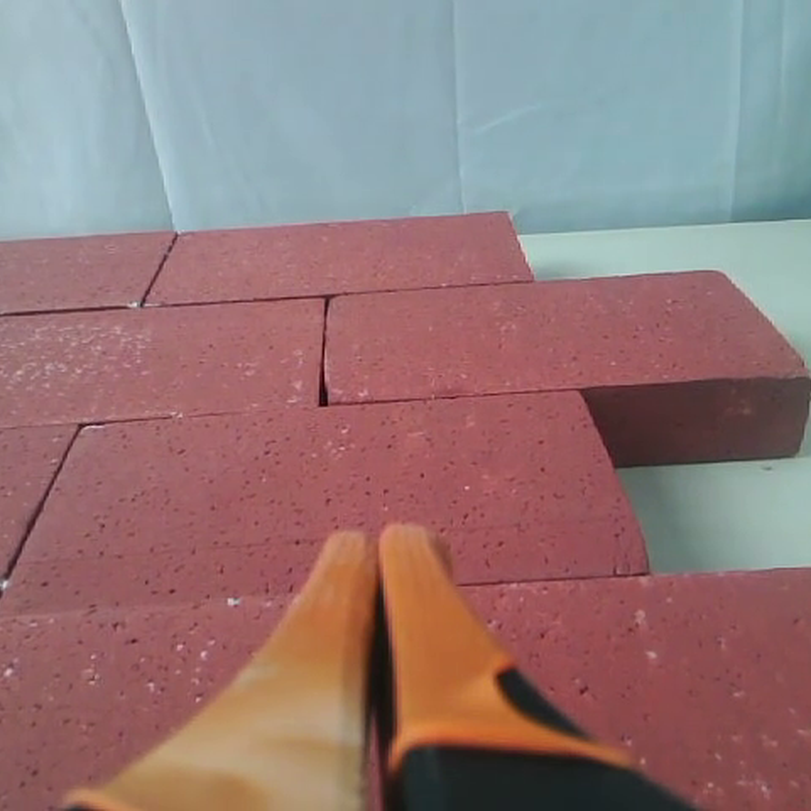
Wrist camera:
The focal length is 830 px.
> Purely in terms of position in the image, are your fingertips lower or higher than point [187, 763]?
Higher.
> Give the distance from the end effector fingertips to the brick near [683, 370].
About 0.318 meters.
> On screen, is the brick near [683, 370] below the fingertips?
No.
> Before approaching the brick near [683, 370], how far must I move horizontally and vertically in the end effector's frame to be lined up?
0.147 meters right and 0.068 meters down.
